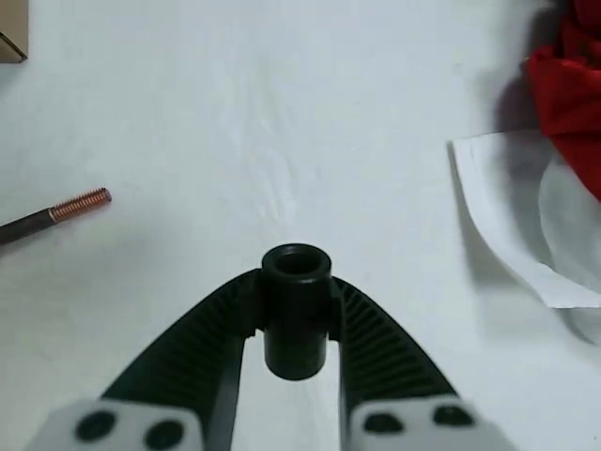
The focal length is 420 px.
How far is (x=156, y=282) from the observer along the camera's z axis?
22.9 centimetres

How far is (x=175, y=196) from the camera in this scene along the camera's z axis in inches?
9.24

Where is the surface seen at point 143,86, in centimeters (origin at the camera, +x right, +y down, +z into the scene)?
(-9.3, -7.8, 23.9)

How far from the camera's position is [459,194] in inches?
9.79

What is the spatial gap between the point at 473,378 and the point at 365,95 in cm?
17.4

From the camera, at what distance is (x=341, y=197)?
243mm

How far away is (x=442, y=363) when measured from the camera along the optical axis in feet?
0.785

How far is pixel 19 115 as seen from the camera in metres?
0.231

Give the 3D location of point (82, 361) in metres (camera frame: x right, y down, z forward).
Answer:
(-0.118, 0.070, 0.221)

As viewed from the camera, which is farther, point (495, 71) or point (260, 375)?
point (495, 71)

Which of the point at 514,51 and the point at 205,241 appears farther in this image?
the point at 514,51

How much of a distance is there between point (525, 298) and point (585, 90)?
0.380ft

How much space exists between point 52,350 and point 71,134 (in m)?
0.115

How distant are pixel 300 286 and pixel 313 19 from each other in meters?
0.191

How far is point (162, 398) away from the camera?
81 mm

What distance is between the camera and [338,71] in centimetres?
25.1

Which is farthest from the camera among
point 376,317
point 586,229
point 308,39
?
point 308,39
